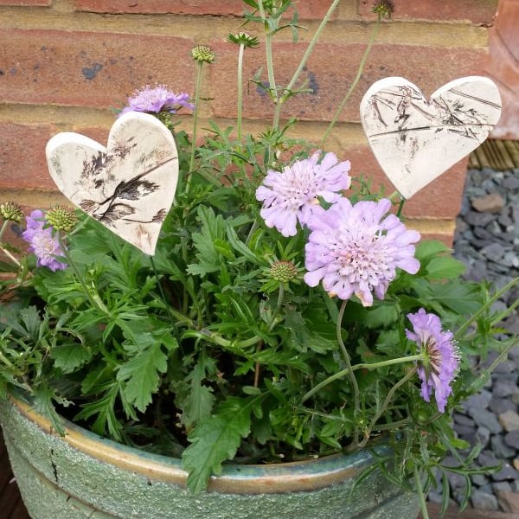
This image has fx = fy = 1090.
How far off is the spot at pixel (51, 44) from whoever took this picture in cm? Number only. 81.6
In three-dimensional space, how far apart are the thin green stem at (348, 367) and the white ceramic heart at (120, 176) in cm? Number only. 16.4
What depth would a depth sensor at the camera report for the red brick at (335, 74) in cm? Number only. 81.6
